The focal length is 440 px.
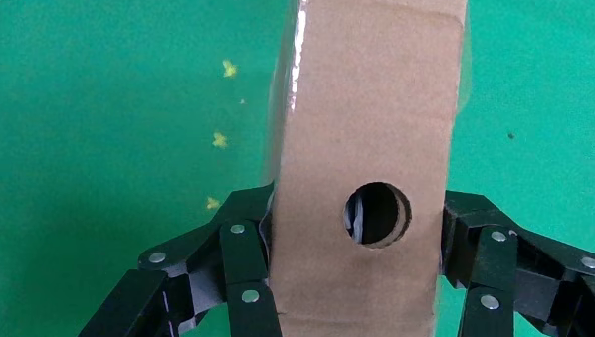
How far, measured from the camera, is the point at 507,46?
423 millimetres

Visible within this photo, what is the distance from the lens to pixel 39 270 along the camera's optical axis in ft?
1.18

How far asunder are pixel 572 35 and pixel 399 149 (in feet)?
1.38

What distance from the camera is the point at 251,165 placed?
1.238ft

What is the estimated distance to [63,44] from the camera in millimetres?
367

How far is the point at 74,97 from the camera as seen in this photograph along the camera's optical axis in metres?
0.37

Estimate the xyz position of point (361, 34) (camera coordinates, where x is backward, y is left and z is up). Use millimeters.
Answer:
(-122, -18, 38)

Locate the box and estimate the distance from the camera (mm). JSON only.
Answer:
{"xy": [366, 100], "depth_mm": 123}

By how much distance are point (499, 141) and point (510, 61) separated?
3.27 inches

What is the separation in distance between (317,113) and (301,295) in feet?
0.17

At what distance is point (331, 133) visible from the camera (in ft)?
0.40

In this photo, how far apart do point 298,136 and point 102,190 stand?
0.29 m

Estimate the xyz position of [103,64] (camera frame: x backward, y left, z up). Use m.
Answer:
(-0.370, 0.161, 0.087)

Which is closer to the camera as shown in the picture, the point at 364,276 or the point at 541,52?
the point at 364,276

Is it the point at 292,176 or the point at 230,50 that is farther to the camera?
the point at 230,50

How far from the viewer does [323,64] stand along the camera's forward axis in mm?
122

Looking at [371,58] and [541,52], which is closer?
[371,58]

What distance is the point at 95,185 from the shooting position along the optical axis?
0.37m
